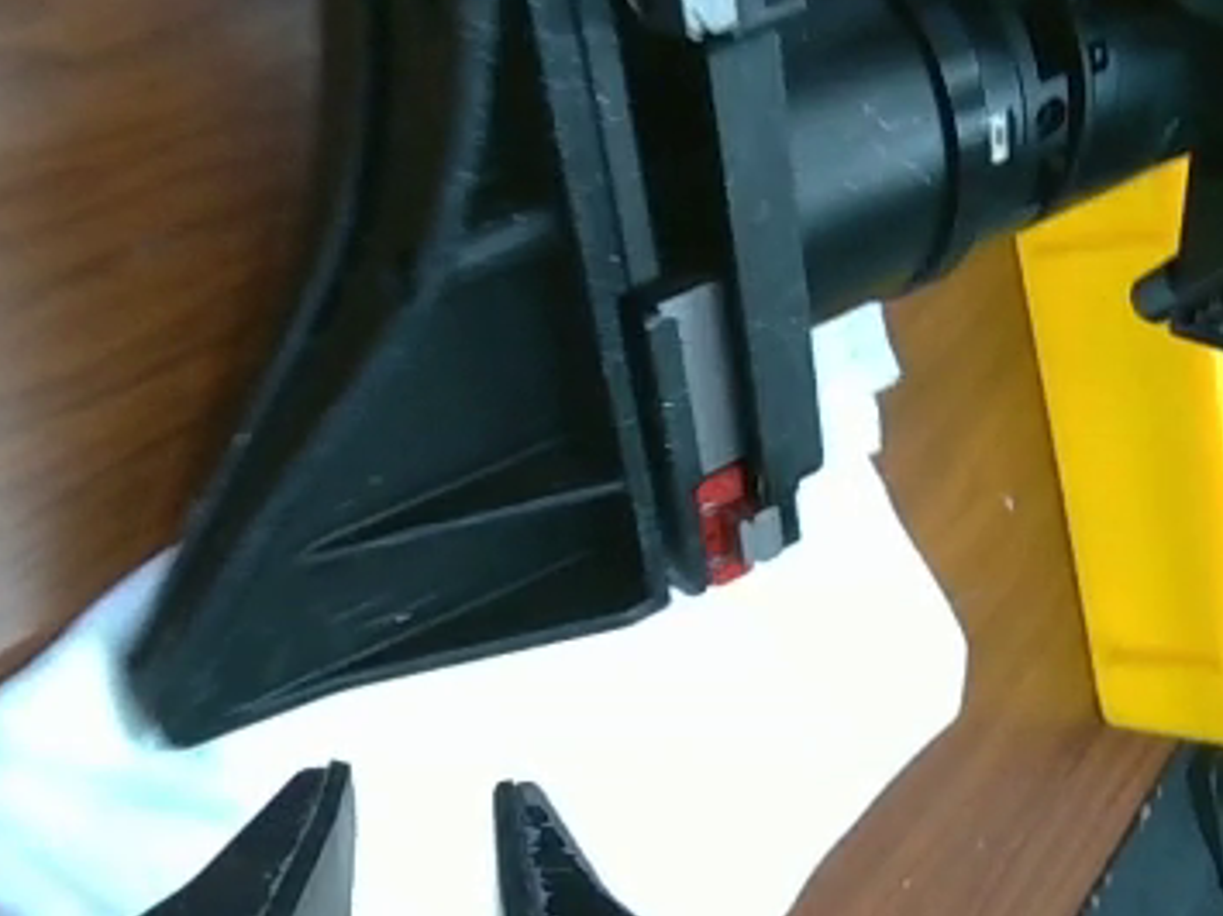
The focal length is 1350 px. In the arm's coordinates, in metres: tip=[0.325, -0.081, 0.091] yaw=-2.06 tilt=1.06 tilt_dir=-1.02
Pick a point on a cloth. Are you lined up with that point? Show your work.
Cloth: at (714, 742)
Going straight down, the gripper lands at: (89, 743)
Gap right in the image ≈ 0.159 m
Gap up in the image ≈ -0.012 m
Image right, in the arm's axes = (cos(yaw), sin(yaw)) = (cos(-2.06), sin(-2.06)) = (-0.470, -0.883)
Image up, in the arm's axes = (-sin(yaw), cos(yaw)) = (0.883, -0.470)
Move = gap right × image right + gap up × image up = 0.159 × (-0.470, -0.883) + (-0.012) × (0.883, -0.470) = (-0.085, -0.135) m
Goal = tip + move = (0.325, -0.081) + (-0.085, -0.135) = (0.240, -0.216) m
Length of the move = √((-0.085)² + (-0.135)²) = 0.160 m
Lined up (within 0.02 m)? 0.160 ≥ 0.02, so no
